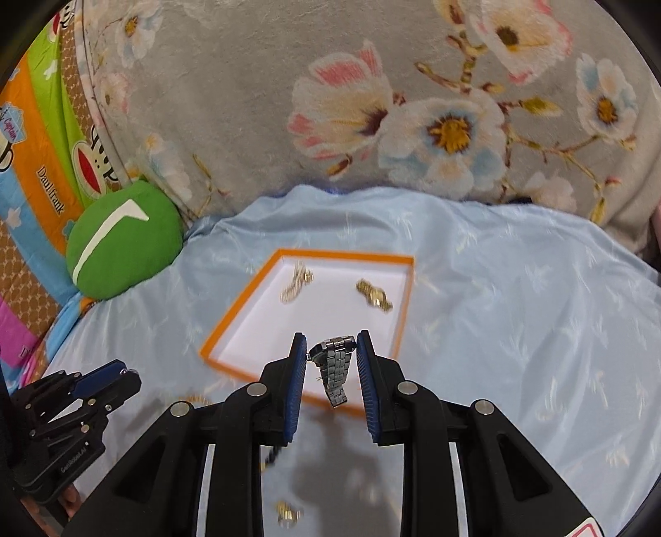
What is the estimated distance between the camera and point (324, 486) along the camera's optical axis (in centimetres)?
15.9

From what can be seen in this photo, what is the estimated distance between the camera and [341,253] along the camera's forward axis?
35.4 cm

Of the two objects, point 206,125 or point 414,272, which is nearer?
point 414,272

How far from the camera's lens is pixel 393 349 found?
0.829ft

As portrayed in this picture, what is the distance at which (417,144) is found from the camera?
0.347m

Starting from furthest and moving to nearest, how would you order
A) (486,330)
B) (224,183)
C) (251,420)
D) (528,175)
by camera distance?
(224,183) > (528,175) > (486,330) > (251,420)

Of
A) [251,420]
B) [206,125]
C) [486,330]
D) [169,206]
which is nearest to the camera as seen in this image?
[251,420]

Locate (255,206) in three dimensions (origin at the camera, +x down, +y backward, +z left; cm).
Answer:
(-13.9, -47.1, 15.0)

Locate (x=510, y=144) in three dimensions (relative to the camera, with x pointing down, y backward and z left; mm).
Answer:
(-211, -291, -281)

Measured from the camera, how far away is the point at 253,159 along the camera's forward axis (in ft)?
1.417

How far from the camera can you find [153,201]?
50.3 cm

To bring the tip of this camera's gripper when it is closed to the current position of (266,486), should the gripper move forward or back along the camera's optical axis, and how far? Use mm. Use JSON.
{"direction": "forward", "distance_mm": 32}

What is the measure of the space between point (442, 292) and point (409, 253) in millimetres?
78

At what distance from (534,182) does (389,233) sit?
295mm

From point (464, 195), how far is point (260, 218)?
0.368 m

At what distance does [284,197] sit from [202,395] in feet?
1.165

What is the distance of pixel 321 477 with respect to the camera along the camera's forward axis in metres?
0.166

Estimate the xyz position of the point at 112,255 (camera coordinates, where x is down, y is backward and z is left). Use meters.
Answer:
(-0.052, -0.425, 0.505)

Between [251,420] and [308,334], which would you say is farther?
[308,334]

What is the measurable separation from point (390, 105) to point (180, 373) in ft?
1.538

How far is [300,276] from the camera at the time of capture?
36.1 cm

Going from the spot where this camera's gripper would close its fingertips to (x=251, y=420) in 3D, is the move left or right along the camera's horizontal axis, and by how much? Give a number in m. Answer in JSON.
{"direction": "left", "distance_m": 0.023}

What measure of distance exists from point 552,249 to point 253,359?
1.423 ft

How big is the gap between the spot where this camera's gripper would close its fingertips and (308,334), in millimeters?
169

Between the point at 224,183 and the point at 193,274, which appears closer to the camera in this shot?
the point at 193,274

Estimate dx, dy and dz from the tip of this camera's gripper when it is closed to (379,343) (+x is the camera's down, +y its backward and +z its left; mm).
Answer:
(34, -136, -50)

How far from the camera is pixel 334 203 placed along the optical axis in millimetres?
394
